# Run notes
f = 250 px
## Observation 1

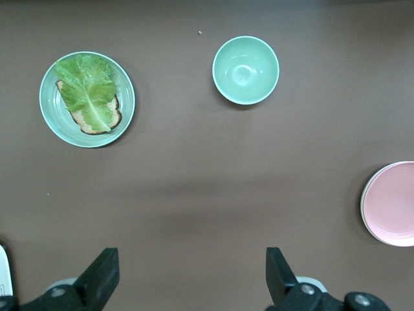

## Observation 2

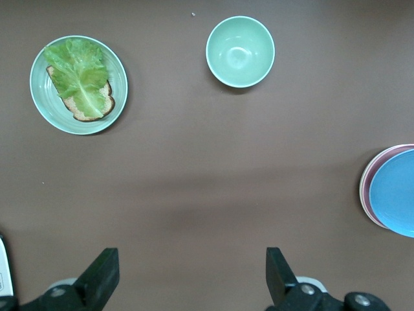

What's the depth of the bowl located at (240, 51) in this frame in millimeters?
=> Approx. 525 mm.
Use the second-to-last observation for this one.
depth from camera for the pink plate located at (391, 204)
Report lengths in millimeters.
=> Approx. 583 mm.
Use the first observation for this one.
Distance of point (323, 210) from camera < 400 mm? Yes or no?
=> No.
